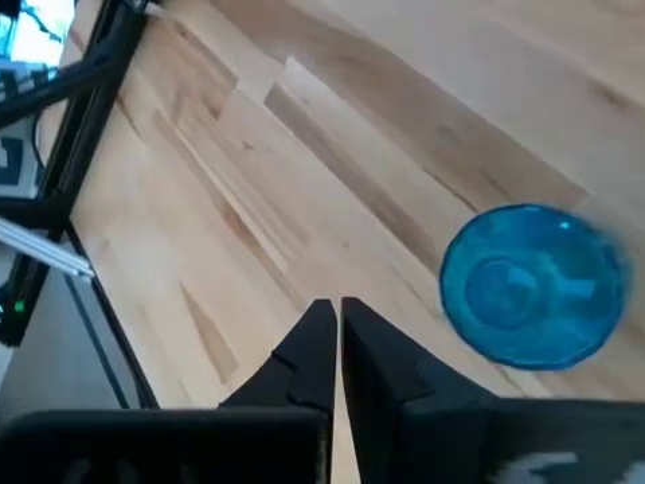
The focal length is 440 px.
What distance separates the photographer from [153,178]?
46.1 cm

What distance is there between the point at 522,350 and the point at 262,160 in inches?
10.24

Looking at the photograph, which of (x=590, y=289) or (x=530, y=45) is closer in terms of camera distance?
(x=590, y=289)

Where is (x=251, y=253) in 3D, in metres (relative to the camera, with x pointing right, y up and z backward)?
(-0.061, -0.010, -0.370)

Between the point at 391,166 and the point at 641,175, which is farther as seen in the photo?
the point at 391,166

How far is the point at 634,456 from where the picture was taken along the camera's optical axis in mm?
37

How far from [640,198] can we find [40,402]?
340.1 cm

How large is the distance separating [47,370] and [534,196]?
318.0 centimetres

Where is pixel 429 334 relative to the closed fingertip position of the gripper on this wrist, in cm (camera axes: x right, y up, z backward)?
(6.3, -3.9, -16.7)

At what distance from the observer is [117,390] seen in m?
2.142

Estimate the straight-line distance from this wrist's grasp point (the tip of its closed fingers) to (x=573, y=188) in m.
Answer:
0.180

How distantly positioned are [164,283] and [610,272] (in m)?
0.397

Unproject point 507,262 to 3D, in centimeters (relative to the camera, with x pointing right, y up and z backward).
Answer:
(6.6, -0.8, -16.1)

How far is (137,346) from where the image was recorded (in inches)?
18.80

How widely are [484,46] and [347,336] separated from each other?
234 millimetres

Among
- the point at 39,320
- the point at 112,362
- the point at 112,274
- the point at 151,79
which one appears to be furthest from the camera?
the point at 39,320

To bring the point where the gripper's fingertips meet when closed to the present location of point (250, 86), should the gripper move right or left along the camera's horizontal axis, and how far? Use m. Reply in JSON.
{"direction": "left", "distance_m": 0.066}

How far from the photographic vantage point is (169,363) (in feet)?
1.444

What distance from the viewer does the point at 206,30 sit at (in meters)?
0.409

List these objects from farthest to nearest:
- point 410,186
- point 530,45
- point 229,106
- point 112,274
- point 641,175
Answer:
point 112,274 → point 229,106 → point 410,186 → point 530,45 → point 641,175

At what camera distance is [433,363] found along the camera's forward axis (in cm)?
7.2

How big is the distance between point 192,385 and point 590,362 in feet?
1.096

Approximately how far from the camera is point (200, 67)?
0.414 metres

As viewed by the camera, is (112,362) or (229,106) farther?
(112,362)

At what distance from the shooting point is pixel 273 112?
357 millimetres

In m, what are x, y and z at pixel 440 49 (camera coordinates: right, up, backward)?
(0.072, 0.119, -0.274)

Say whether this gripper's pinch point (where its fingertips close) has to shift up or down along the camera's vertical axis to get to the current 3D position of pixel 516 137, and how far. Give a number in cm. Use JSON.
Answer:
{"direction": "up", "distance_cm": 7.6}
